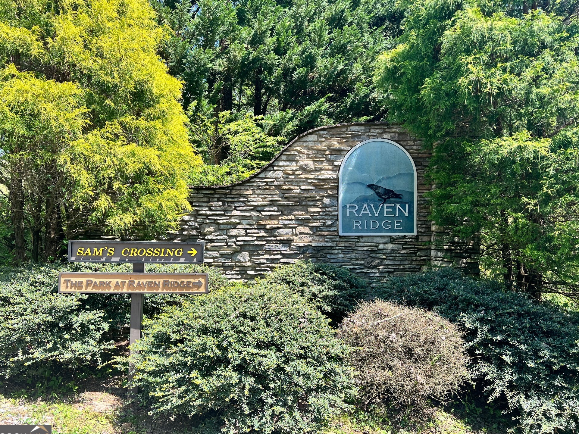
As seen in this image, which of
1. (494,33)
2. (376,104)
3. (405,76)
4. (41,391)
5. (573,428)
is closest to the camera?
(573,428)

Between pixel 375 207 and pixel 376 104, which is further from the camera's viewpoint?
pixel 376 104

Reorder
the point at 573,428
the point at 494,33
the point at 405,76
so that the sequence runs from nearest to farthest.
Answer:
the point at 573,428
the point at 494,33
the point at 405,76

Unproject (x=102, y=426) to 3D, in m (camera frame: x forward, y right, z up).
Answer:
(3.03, -1.64, -1.84)

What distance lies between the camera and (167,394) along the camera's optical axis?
9.28ft

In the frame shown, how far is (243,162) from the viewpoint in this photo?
8.11 meters

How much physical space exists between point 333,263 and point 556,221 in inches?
122

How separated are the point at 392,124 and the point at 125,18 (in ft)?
14.2

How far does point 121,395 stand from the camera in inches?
138

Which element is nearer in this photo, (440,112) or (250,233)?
(440,112)

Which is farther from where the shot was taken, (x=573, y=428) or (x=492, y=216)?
(x=492, y=216)

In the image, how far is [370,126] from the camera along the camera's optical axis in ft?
19.8

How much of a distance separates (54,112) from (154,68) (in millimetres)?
1389

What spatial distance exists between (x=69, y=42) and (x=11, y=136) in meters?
1.31

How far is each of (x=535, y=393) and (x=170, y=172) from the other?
4753 mm

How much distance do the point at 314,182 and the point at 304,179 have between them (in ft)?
0.60

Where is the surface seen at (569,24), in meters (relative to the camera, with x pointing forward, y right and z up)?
(4.72, 3.77, 2.58)

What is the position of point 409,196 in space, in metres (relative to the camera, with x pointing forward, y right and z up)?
(5.98, 2.06, 0.35)

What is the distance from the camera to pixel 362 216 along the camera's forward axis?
19.6 ft

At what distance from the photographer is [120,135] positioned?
4481 millimetres

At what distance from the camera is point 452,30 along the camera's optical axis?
4490mm

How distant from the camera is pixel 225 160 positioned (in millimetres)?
8526

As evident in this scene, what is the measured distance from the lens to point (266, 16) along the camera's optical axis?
29.4 ft
